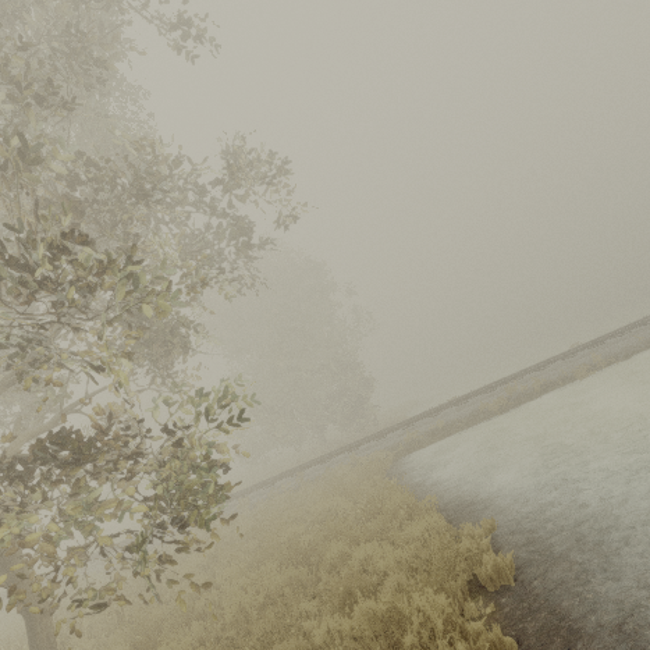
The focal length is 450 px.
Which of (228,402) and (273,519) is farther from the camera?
(273,519)

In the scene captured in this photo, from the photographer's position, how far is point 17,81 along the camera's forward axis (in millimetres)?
6197

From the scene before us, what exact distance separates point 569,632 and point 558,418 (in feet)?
36.1

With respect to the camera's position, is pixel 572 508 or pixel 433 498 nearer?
pixel 572 508

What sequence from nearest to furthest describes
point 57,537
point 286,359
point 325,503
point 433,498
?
point 57,537 → point 433,498 → point 325,503 → point 286,359

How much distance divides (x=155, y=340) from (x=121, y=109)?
763 centimetres

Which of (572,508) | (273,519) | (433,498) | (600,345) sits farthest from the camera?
(600,345)

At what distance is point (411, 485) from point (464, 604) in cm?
765

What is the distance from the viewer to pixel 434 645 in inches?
179

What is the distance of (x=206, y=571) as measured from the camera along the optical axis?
12.3m

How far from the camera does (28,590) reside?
8409 millimetres

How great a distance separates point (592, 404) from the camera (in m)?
14.0

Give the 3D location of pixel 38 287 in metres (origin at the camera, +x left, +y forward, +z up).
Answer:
(3.02, 4.94, 0.40)

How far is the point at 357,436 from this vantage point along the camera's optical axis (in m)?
31.2

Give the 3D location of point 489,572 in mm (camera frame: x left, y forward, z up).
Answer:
(-2054, 5430, -3073)

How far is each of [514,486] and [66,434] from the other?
803cm

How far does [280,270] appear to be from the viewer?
3199 cm

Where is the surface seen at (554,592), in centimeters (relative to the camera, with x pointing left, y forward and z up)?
(-259, 487, -300)

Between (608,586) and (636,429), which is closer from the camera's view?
(608,586)

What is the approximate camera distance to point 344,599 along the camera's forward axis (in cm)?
597

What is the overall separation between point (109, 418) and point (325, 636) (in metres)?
4.30

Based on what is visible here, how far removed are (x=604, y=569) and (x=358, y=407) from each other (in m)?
24.9
